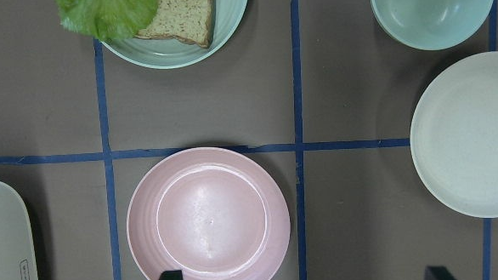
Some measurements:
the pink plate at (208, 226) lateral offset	9.6 centimeters left
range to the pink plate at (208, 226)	51.0 centimeters
